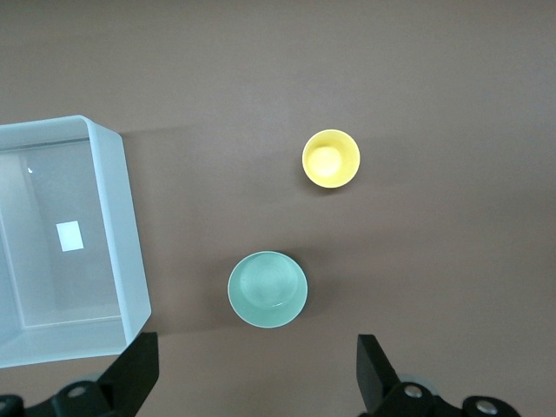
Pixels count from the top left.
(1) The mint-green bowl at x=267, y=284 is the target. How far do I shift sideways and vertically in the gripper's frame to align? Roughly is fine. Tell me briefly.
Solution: Move the gripper 1 centimetre left and 9 centimetres down.
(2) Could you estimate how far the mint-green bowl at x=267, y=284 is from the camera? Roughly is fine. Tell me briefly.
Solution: About 55 centimetres.
